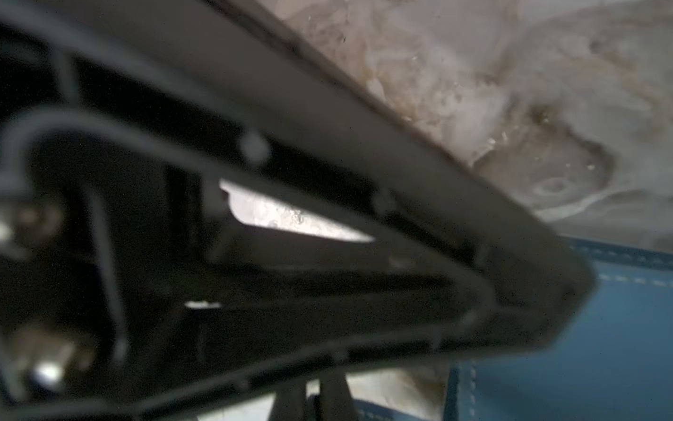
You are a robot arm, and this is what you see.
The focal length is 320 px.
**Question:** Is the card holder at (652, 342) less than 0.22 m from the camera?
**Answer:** Yep

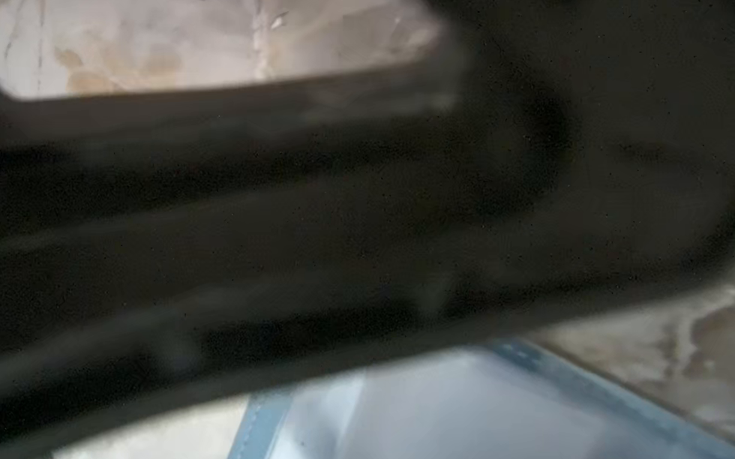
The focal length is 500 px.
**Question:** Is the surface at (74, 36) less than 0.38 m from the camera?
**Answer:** Yep

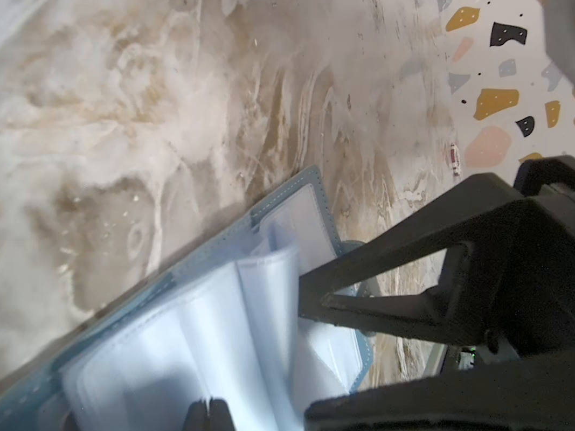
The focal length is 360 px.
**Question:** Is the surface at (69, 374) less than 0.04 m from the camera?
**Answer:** Nope

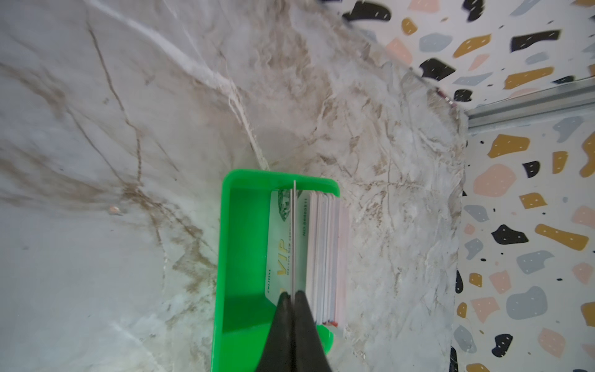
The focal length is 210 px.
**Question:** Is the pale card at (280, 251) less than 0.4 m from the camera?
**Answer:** Yep

